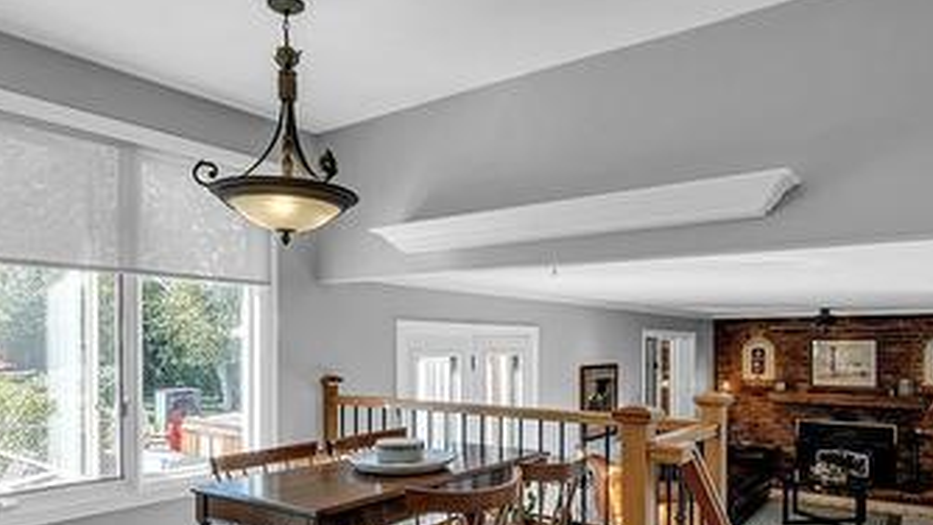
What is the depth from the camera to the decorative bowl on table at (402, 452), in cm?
276.0
